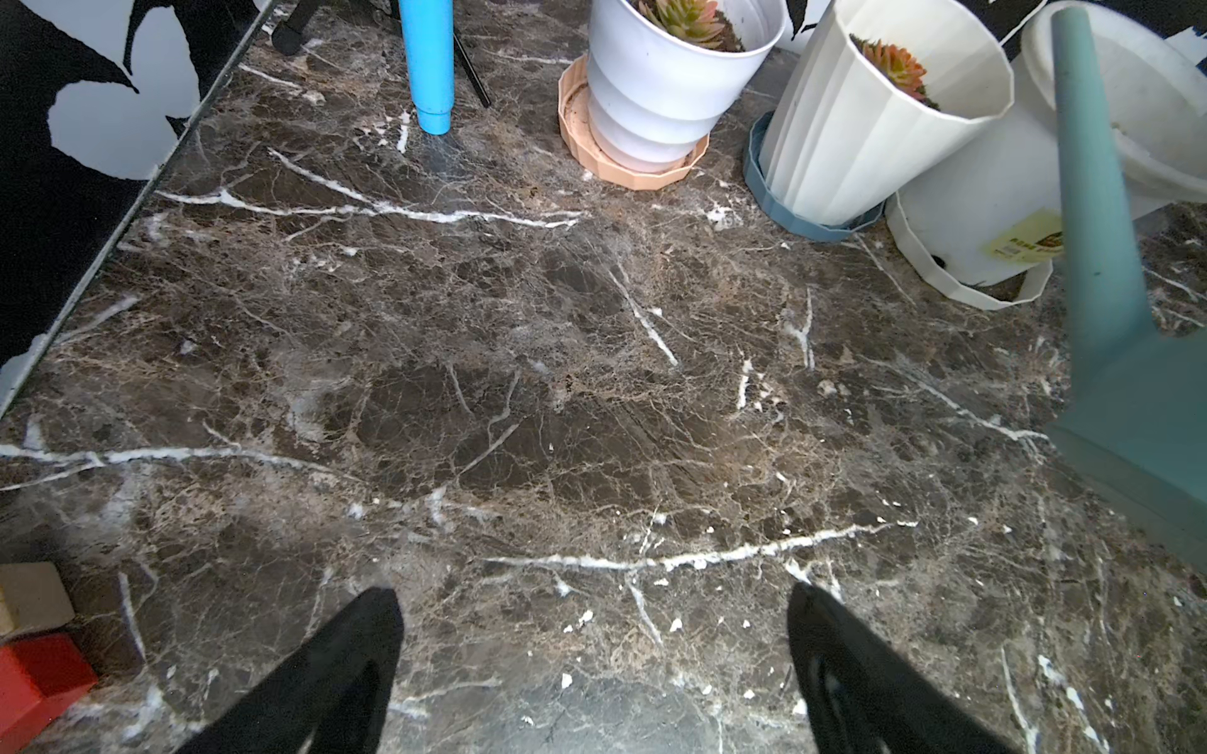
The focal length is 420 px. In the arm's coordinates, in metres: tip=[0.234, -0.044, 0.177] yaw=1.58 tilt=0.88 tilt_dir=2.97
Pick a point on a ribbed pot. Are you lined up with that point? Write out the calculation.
Ribbed pot: at (869, 130)
Where the gripper would land if lowered straight down: (535, 575)
Gap right in the image ≈ 0.201 m
Gap up in the image ≈ 0.252 m
Image right, in the arm's axes = (cos(yaw), sin(yaw)) = (cos(1.58), sin(1.58)) = (-0.009, 1.000)
Image up, in the arm's axes = (-sin(yaw), cos(yaw)) = (-1.000, -0.009)
Move = gap right × image right + gap up × image up = 0.201 × (-0.009, 1.000) + 0.252 × (-1.000, -0.009) = (-0.254, 0.199) m
Target = tip + move = (0.234, -0.044) + (-0.254, 0.199) = (-0.020, 0.155) m
Distance to move = √((-0.254)² + 0.199²) = 0.323 m
Lined up (within 0.02 m)? 0.323 ≥ 0.02, so no
